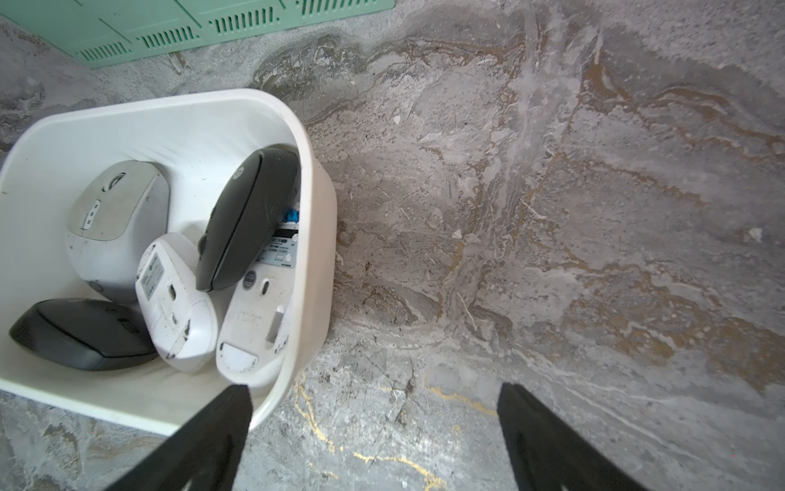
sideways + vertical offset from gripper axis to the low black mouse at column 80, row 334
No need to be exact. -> 19 cm left, 4 cm down
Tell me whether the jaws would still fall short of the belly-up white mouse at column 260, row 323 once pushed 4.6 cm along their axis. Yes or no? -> Yes
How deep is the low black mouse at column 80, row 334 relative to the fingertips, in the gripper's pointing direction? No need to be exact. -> 6 cm
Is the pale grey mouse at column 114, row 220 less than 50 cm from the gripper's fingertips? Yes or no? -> Yes
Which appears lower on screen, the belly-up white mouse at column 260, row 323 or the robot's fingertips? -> The robot's fingertips
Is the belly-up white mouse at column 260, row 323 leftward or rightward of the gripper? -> Left
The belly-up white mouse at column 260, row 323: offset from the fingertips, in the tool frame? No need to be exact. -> 7 cm left, 2 cm down, 6 cm forward
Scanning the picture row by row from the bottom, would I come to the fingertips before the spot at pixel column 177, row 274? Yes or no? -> Yes
